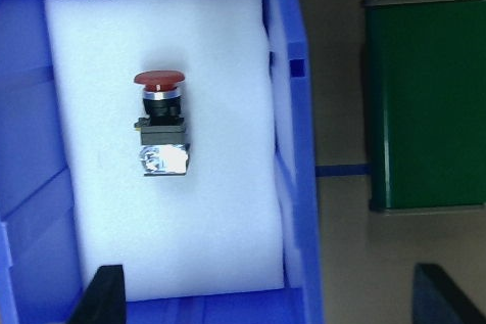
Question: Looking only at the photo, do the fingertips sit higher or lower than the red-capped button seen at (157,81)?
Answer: Lower.

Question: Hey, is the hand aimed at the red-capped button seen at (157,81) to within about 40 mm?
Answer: Nope.

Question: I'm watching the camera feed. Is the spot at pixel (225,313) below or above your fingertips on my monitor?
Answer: Below.

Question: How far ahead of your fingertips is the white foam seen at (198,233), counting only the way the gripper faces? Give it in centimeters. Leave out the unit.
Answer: 22.4

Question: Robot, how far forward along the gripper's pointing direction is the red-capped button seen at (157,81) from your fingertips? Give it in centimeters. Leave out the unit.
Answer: 18.8

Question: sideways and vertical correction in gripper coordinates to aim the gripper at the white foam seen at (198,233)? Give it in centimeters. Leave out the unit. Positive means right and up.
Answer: [-4.6, -7.6]

